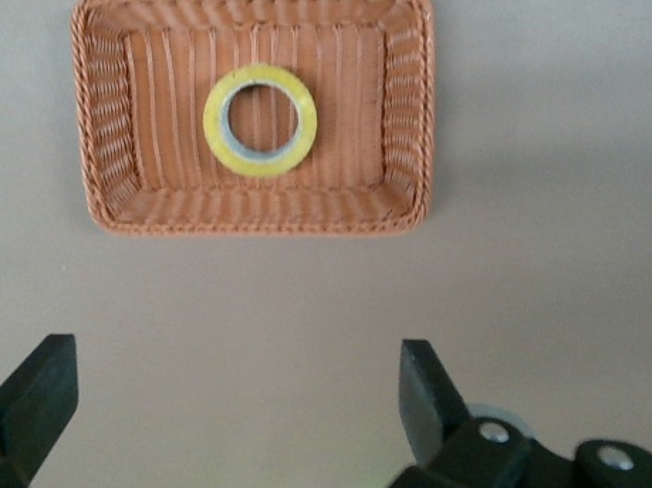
(1) Which is wider in real life, the brown basket at (x=154, y=46) or the tape?
Solution: The brown basket.
(2) When the tape is moved to the brown basket at (x=154, y=46), is the motion up or down in the image?
Solution: Up.
(3) Centring the brown basket at (x=154, y=46) horizontally in the frame: does it need to travel right or left?
Solution: Right.
